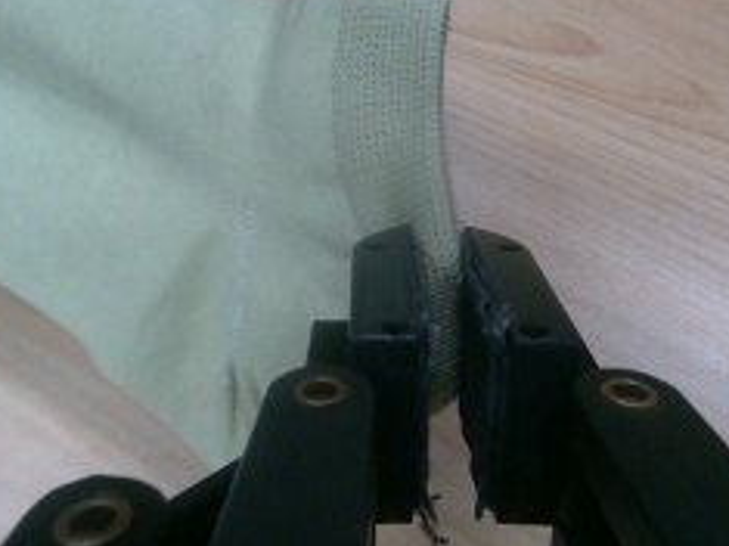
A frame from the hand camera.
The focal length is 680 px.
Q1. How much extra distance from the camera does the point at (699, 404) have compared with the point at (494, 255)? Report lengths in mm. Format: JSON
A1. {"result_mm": 77}

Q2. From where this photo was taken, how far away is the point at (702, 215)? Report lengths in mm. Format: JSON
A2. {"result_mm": 185}

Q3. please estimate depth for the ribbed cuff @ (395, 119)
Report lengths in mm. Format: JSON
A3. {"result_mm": 104}

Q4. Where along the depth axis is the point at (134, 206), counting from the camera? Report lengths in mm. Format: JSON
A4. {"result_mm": 170}

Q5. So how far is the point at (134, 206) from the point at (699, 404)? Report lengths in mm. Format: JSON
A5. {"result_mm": 152}

